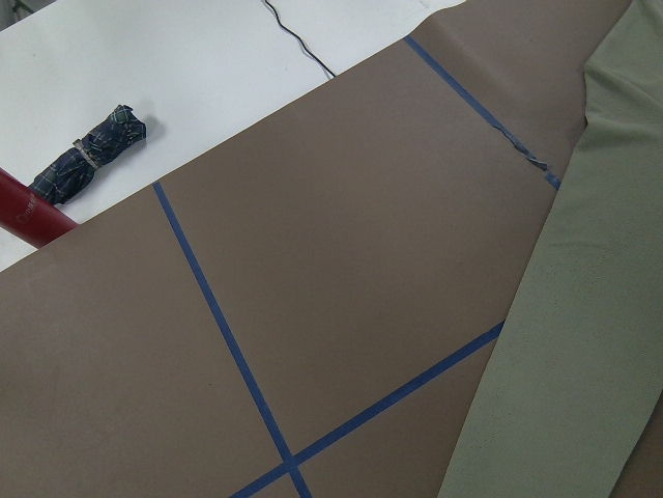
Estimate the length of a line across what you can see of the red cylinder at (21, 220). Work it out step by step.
Actual size ~ 6.1 cm
Edge pixels: (12, 234), (39, 196)
Size in the image = sqrt((39 - 12)**2 + (234 - 196)**2) = 47 px
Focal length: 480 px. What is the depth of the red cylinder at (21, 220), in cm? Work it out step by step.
Distance from the camera = focal length * actual size / size in the image = 480 * 6.1 / 47 = 62.3 cm
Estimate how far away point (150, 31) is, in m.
0.935
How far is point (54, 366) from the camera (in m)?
0.555
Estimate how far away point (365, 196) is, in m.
0.578
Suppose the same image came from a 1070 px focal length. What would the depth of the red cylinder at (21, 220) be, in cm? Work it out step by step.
Distance from the camera = focal length * actual size / size in the image = 1070 * 6.1 / 47 = 138.9 cm
